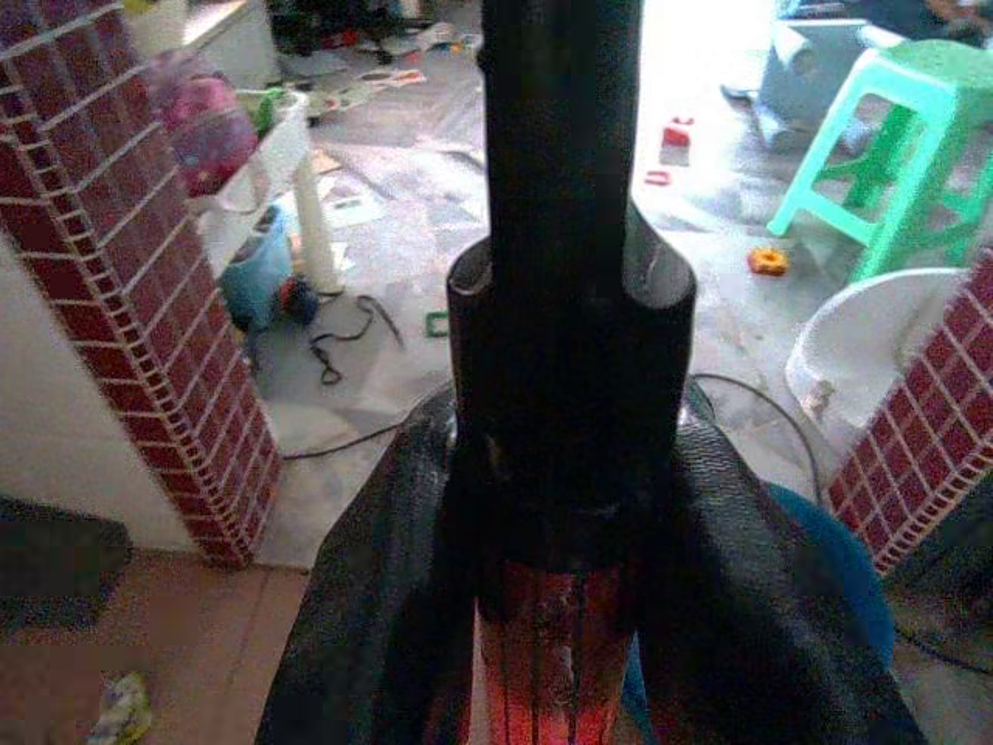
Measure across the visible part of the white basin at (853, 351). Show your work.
True size ~ 26.1 cm
Edges: (809, 415), (909, 271)
Apparent size = sqrt((909 - 809)**2 + (415 - 271)**2) = 175 px
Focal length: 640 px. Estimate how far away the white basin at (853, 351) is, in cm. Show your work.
Distance from the camera = focal length * true size / apparent size = 640 * 26.1 / 175 = 95.5 cm
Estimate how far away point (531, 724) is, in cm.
9.1
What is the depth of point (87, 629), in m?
0.741
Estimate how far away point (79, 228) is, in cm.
46.1
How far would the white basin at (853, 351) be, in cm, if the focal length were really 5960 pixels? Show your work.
Distance from the camera = focal length * true size / apparent size = 5960 * 26.1 / 175 = 888.9 cm
